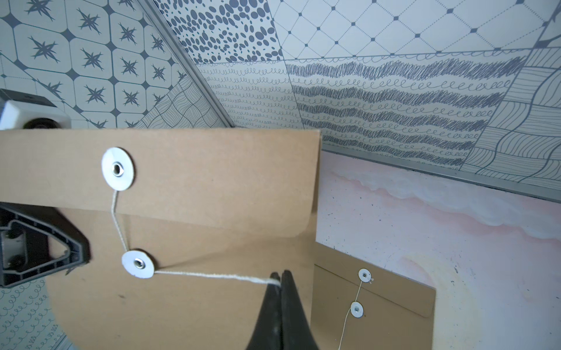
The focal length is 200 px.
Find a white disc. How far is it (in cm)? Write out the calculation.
Pixel: (117, 168)
Edge pixels: (114, 147), (121, 190)
Apparent size = √((121 - 114)² + (190 - 147)²) = 44 px
True size ≈ 2.4 cm
Distance = focal length · true size / apparent size = 200 · 2.4 / 44 = 10.9 cm
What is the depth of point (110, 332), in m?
0.17
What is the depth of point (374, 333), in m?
0.36
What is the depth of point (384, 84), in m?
0.41
